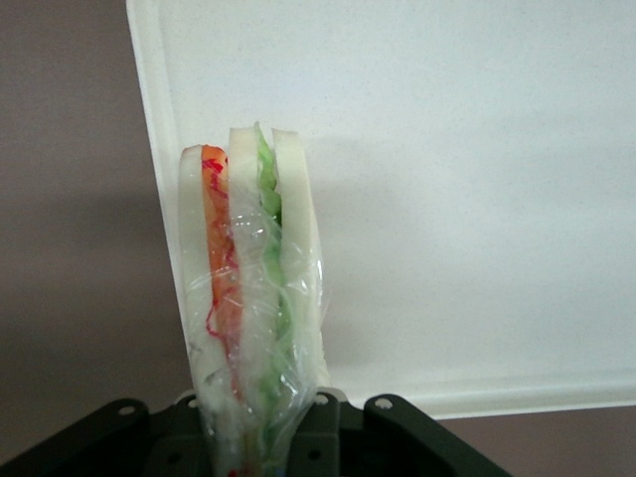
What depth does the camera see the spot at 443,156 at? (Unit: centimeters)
20.7 centimeters.
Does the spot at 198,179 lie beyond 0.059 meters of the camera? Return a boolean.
True
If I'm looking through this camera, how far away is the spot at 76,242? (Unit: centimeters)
22.0 centimeters.
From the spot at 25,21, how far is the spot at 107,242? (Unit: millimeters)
116 millimeters.
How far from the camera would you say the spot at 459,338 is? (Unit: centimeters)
23.5 centimeters.
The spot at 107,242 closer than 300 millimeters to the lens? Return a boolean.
True
